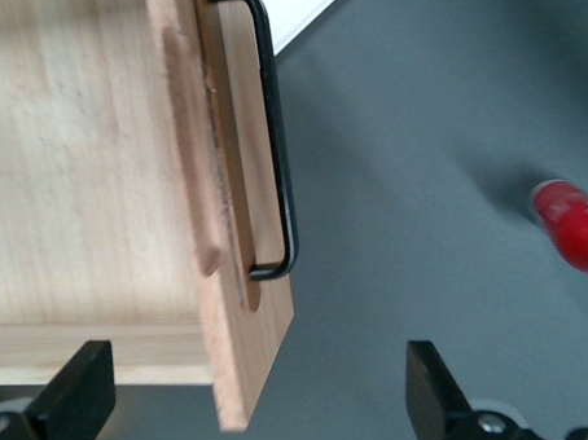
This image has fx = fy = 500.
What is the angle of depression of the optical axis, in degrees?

roughly 69°

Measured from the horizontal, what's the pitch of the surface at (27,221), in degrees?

roughly 2°

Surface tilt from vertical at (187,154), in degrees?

roughly 21°

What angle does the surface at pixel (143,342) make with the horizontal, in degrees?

roughly 89°

